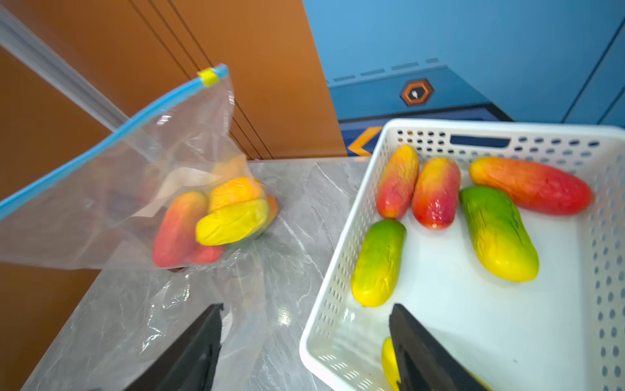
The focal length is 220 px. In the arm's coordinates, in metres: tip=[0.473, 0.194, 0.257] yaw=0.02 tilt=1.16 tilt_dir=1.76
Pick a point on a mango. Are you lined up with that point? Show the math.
Mango: at (504, 249)
Where the gripper would land if lowered straight down: (376, 354)
Gap right in the image ≈ 0.161 m
Gap up in the image ≈ 0.085 m
Image right, in the arm's axes = (cos(yaw), sin(yaw)) = (cos(0.02), sin(0.02)) = (1.000, 0.020)
Image up, in the arm's axes = (-sin(yaw), cos(yaw)) = (-0.020, 1.000)
Move = gap right · image right + gap up · image up = 0.161 · (1.000, 0.020) + 0.085 · (-0.020, 1.000) = (0.159, 0.088) m
Goal = tip + move = (0.473, 0.194) + (0.159, 0.088) = (0.632, 0.282) m
Length of the move = √(0.159² + 0.088²) = 0.182 m
Lined up (within 0.02 m)? 0.182 ≥ 0.02, so no
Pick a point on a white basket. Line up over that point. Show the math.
White basket: at (537, 336)
Where the gripper would land if lowered straight down: (376, 354)
Gap right in the image ≈ 0.167 m
Gap up in the image ≈ 0.013 m
Image right, in the arm's axes = (cos(yaw), sin(yaw)) = (cos(0.02), sin(0.02)) = (1.000, 0.020)
Image up, in the arm's axes = (-sin(yaw), cos(yaw)) = (-0.020, 1.000)
Move = gap right · image right + gap up · image up = 0.167 · (1.000, 0.020) + 0.013 · (-0.020, 1.000) = (0.167, 0.016) m
Goal = tip + move = (0.473, 0.194) + (0.167, 0.016) = (0.640, 0.210) m
Length of the move = √(0.167² + 0.016²) = 0.168 m
Lined up before moving (within 0.02 m)? 0.168 ≥ 0.02, so no
